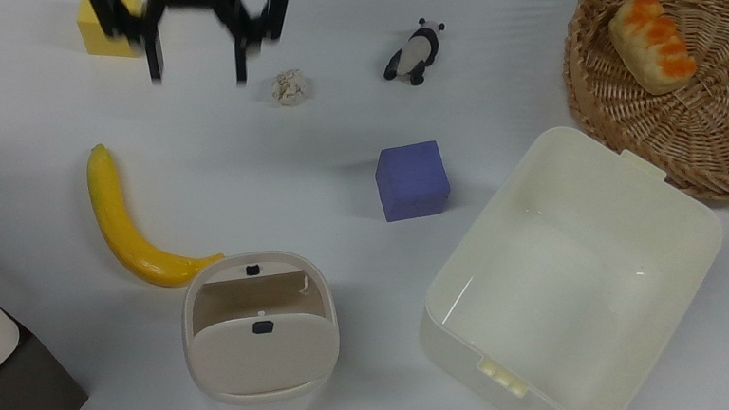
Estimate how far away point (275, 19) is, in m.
0.580
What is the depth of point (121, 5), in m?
0.596
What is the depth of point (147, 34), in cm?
59.1
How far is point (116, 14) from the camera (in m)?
0.579
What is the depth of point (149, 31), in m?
0.589
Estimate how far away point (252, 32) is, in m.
0.596
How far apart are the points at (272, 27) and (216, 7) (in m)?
0.043
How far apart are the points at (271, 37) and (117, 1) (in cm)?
11.1
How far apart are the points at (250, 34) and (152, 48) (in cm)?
7.1
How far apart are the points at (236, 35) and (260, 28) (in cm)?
1.8
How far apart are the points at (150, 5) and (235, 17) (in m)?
0.057
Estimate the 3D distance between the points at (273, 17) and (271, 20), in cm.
0.3
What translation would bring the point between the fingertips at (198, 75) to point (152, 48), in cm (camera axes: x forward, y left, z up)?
-3.4, 2.9, 1.4
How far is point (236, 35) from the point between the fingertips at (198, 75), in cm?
6.1
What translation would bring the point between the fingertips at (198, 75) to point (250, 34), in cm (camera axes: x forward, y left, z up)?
-4.2, -4.1, 2.2
